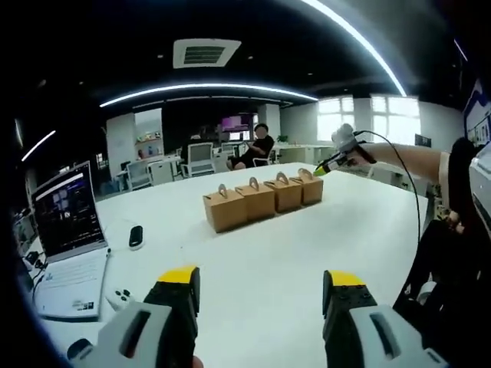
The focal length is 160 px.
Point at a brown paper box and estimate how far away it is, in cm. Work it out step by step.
Location: (287, 189)
Opposite edges: (277, 174), (293, 208)
Size in pixels = sqrt((293 - 277)^2 + (208 - 174)^2) = 38 px
Physical size ≈ 12.9 cm
Depth = focal length * physical size / size in pixels = 160 * 12.9 / 38 = 54.3 cm
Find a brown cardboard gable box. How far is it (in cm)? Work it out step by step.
Location: (225, 210)
Opposite edges: (219, 186), (231, 228)
Size in pixels = sqrt((231 - 219)^2 + (228 - 186)^2) = 44 px
Physical size ≈ 12.3 cm
Depth = focal length * physical size / size in pixels = 160 * 12.3 / 44 = 44.7 cm
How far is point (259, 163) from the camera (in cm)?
270.4
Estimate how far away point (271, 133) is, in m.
6.20
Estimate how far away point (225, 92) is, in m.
4.31
